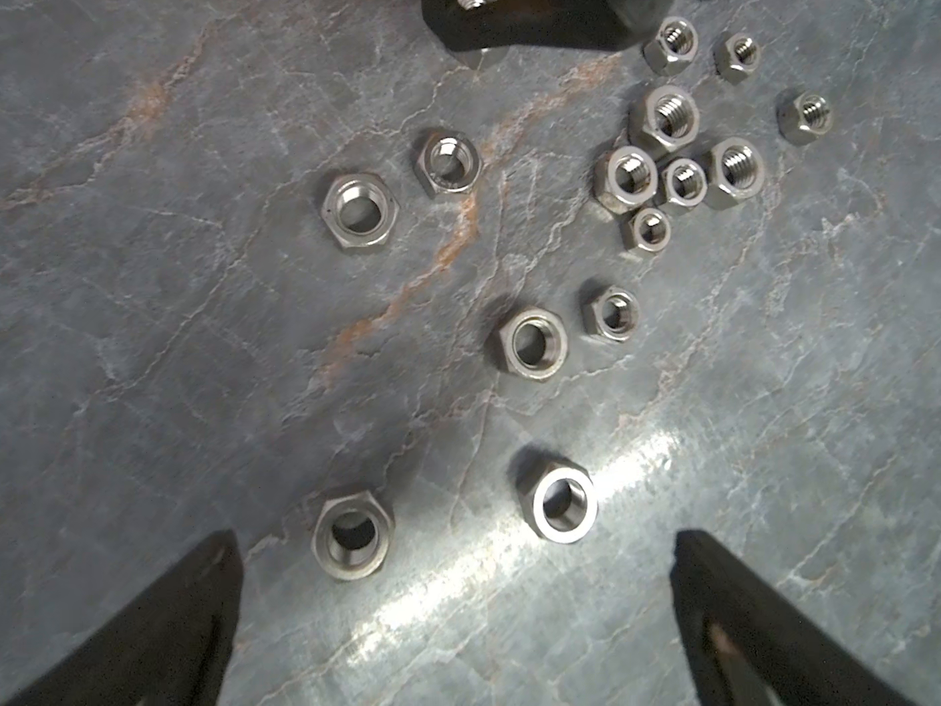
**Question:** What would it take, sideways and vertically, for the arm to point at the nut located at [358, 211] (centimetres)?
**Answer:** Left by 3.3 centimeters, then up by 4.1 centimeters.

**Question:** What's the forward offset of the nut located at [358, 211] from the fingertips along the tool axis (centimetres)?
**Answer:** About 9.6 centimeters.

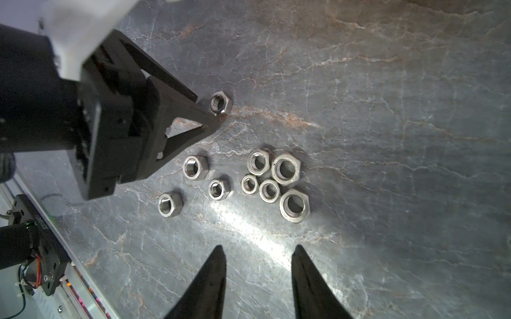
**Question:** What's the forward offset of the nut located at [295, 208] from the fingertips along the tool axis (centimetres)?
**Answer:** About 5.2 centimeters.

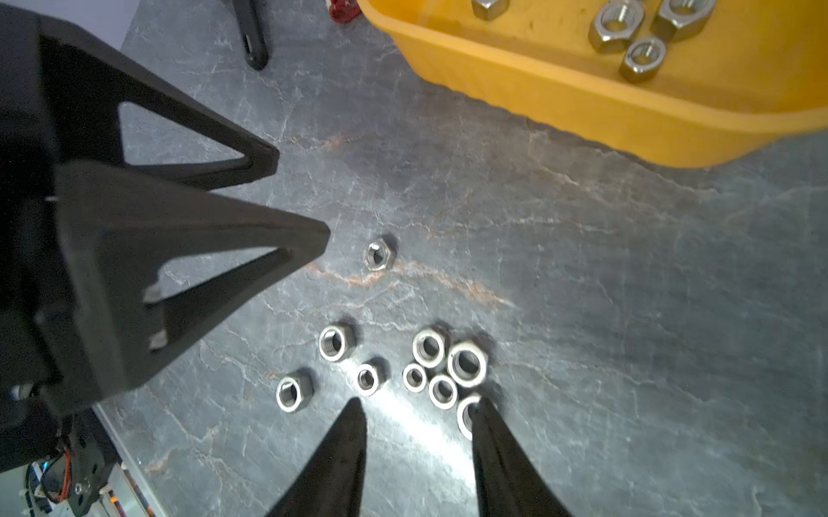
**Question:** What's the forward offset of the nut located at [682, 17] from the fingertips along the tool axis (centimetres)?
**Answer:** About 12.4 centimeters.

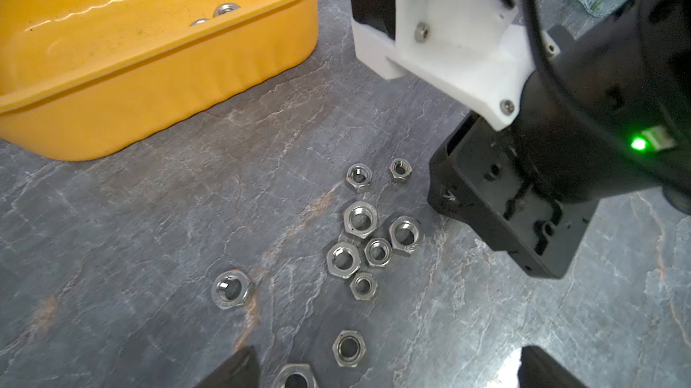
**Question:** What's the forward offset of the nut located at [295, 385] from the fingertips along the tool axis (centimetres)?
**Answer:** About 3.5 centimeters.

